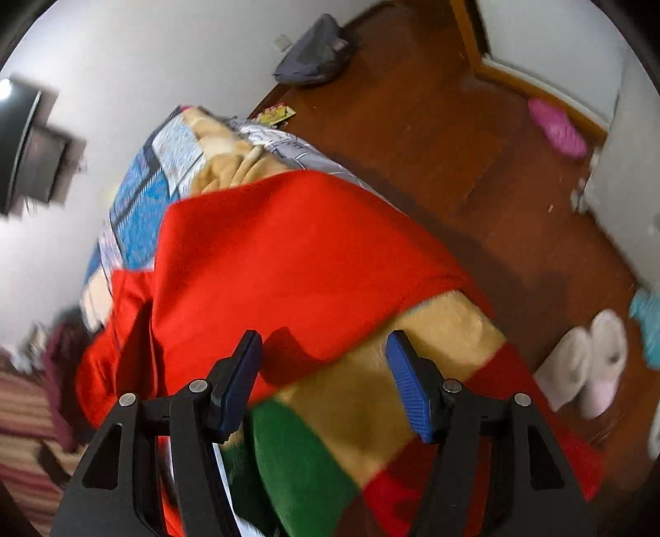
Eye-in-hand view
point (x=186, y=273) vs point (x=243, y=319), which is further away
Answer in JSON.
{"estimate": "point (x=186, y=273)"}
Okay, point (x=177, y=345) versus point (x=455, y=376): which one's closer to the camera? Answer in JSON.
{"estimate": "point (x=455, y=376)"}
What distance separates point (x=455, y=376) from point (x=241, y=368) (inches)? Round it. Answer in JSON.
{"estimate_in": 3}
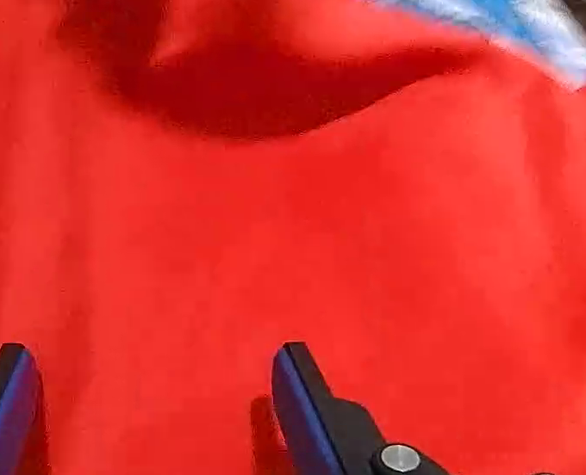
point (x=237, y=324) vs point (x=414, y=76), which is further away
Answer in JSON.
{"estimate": "point (x=414, y=76)"}
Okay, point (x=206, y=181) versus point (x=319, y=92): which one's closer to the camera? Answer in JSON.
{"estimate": "point (x=206, y=181)"}
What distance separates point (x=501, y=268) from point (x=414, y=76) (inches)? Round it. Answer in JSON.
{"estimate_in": 4}
